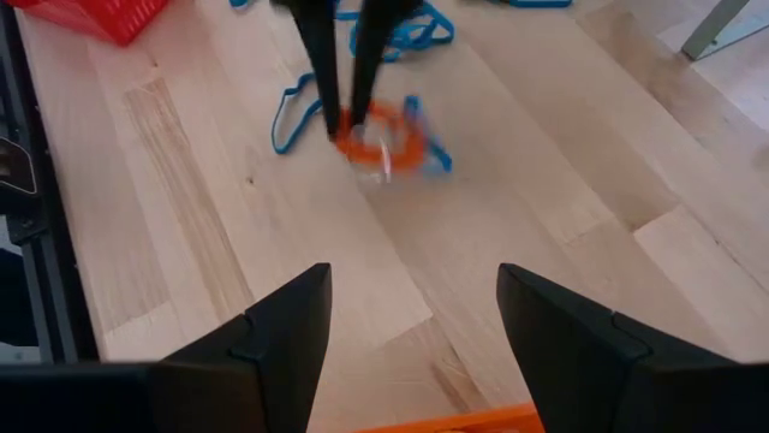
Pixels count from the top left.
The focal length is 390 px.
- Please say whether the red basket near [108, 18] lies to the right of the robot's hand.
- No
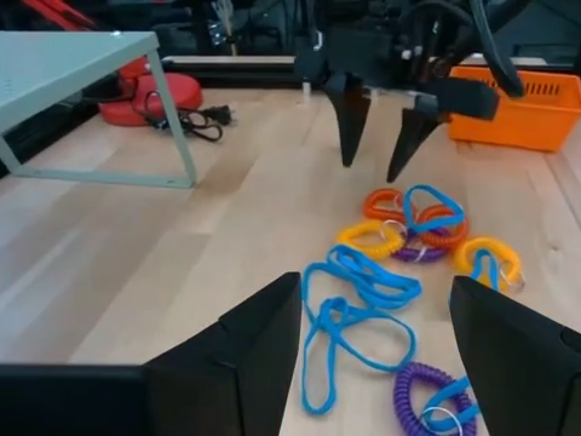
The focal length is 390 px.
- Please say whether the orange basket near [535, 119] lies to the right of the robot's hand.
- Yes
